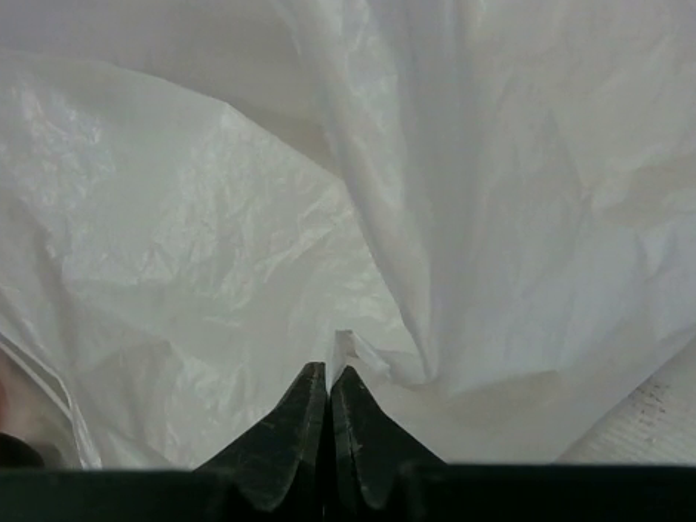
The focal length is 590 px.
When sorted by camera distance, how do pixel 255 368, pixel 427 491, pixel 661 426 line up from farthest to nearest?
pixel 255 368
pixel 661 426
pixel 427 491

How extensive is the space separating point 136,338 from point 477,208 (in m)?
0.167

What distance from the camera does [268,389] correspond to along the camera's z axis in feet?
0.819

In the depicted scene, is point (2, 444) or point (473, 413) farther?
point (2, 444)

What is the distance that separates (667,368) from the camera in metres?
0.213

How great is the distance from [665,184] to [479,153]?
0.071 metres

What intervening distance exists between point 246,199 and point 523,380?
0.150m

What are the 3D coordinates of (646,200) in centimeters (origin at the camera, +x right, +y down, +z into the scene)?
(11.3, -2.2, 22.5)

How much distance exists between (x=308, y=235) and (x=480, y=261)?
79 mm

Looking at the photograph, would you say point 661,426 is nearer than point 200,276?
Yes

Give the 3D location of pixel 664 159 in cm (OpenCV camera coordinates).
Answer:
(12.0, -3.8, 22.7)

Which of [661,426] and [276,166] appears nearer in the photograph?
[661,426]

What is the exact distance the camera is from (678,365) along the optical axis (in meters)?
0.212

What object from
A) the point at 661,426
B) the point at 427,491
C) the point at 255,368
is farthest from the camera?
the point at 255,368

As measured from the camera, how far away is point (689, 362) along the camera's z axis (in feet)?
0.694

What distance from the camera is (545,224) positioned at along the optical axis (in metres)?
0.231

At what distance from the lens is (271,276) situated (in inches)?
10.47

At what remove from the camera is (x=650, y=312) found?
0.699ft

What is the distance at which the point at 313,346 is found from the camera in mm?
246

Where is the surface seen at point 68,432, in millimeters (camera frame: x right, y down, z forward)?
(-141, 87, 285)

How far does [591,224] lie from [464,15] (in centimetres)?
10.8

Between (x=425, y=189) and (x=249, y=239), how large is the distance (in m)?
0.087

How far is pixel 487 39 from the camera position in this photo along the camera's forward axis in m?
0.259
